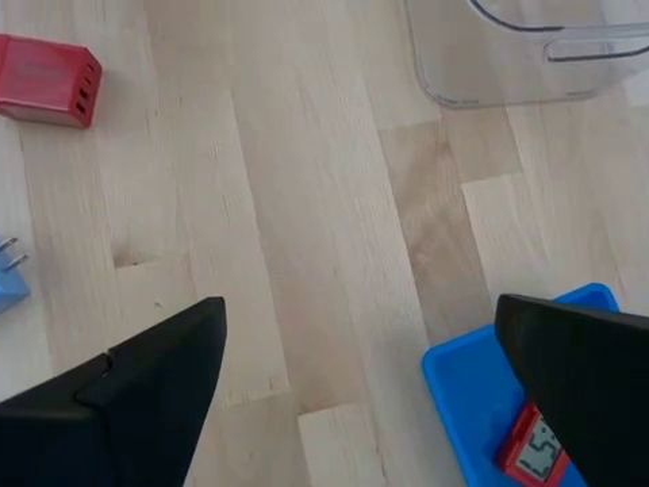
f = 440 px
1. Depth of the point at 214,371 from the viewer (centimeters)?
Somewhere near 10.0cm.
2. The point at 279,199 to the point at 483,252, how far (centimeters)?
My estimate is 14.2cm.
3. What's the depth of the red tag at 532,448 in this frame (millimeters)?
The depth is 266mm.
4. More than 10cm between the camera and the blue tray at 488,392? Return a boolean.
true
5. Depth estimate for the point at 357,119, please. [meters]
Its depth is about 0.303m.
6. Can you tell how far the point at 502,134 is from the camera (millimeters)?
Maybe 308mm.
